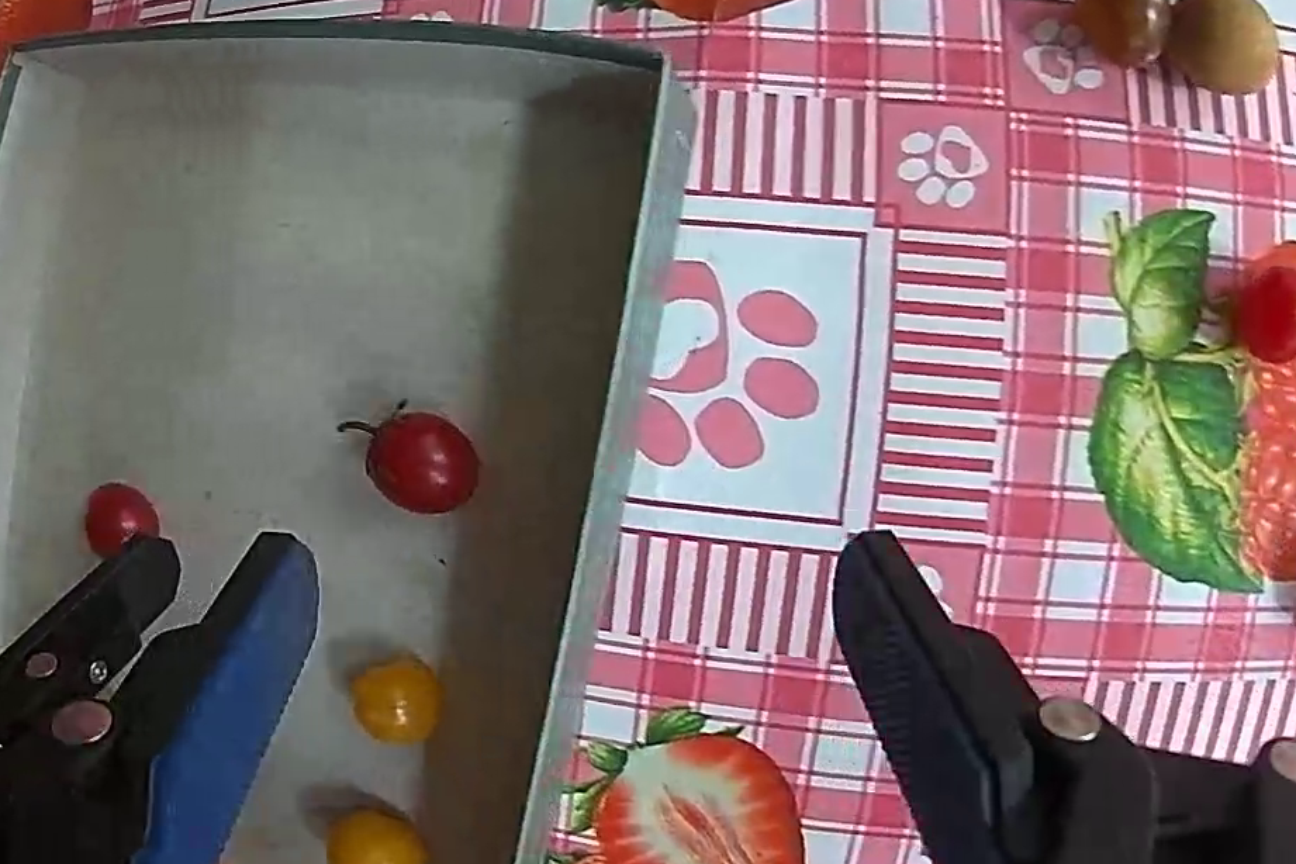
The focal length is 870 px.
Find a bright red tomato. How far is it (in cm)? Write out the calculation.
Pixel: (418, 458)
Edges: (392, 413), (450, 509)
Apparent span = √((450 − 392)² + (509 − 413)²) = 112 px
Actual span ≈ 2.4 cm
Distance from the camera = focal length × actual span ÷ apparent span = 870 × 2.4 ÷ 112 = 18.6 cm
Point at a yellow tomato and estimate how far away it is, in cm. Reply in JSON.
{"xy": [394, 700], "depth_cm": 18.0}
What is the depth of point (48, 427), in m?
0.24
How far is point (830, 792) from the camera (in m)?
0.17
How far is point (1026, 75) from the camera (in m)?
0.17
